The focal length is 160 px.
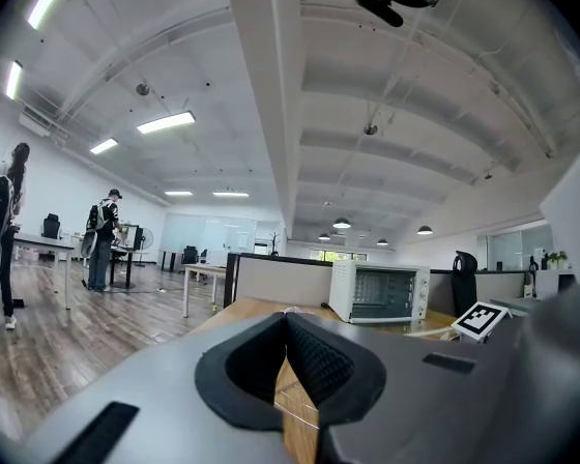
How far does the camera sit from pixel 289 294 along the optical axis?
84.1cm

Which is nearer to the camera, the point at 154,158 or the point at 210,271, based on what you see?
the point at 210,271

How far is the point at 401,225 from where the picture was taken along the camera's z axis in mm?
5685

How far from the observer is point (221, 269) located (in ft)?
5.953

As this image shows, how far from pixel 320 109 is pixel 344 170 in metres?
1.971

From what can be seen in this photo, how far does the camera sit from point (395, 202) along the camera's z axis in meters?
5.109

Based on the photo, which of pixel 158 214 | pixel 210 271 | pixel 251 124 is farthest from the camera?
pixel 158 214

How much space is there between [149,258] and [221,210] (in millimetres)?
3311

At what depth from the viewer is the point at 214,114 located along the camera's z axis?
251.8 cm

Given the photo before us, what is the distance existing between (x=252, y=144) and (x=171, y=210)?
4.193 meters

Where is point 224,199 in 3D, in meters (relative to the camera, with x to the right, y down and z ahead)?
(-2.419, -1.221, 5.449)

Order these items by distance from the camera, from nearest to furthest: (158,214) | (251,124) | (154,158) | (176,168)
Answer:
(251,124), (154,158), (176,168), (158,214)

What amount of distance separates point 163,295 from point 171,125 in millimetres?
2902

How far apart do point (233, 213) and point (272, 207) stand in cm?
144.0

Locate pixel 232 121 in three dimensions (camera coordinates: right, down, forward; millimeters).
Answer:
(-1165, -2303, 2753)

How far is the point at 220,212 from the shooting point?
5.360 m

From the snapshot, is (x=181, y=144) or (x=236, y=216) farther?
(x=236, y=216)

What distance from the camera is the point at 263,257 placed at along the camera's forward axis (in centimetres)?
89.3

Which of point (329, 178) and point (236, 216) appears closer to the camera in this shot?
point (329, 178)

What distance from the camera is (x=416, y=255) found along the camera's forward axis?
4888 mm

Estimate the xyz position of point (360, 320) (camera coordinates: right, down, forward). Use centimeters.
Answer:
(28.3, 34.7, 53.9)

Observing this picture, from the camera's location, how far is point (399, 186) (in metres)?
4.447

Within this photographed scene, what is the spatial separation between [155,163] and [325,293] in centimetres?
610.2
